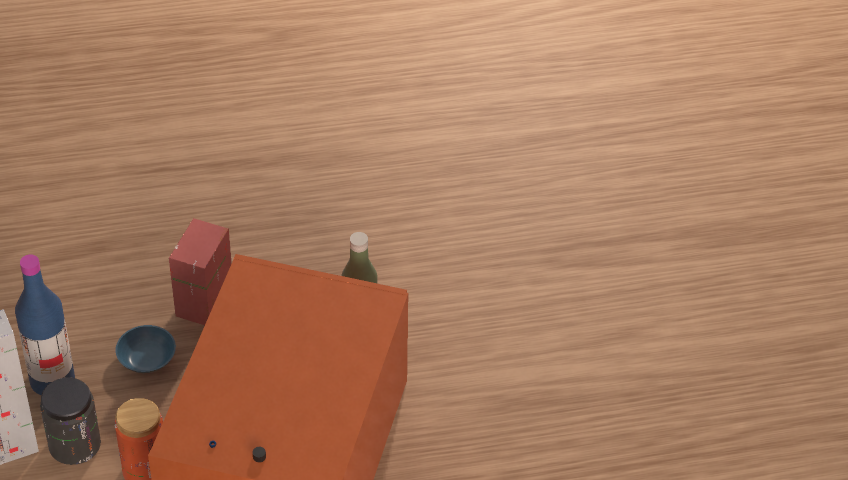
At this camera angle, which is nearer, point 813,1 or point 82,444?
point 82,444

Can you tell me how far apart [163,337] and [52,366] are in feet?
0.695

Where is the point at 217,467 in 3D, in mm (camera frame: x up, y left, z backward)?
(-340, 309, -3067)

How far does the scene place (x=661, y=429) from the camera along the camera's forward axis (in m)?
3.411

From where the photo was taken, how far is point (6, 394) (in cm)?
322.6

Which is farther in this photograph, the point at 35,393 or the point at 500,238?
the point at 500,238

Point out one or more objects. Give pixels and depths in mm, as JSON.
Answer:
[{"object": "bowl", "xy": [145, 348], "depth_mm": 3504}, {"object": "jar", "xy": [137, 436], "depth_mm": 3210}]

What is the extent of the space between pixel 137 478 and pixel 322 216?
0.664m

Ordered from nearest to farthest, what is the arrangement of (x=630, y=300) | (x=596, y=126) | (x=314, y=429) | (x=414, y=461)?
(x=314, y=429), (x=414, y=461), (x=630, y=300), (x=596, y=126)

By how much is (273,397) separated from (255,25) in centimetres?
112.5

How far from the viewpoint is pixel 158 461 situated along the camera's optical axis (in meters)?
3.084

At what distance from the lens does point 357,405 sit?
3.148 m

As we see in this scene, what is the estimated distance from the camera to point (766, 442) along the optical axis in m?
3.396

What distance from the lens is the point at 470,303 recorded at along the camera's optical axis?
11.769 feet

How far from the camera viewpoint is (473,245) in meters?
3.678

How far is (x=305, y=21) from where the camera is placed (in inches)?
160.13

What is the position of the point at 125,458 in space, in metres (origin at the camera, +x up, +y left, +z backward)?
(-0.347, 0.475, -3.262)

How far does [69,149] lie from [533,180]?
2.839 ft
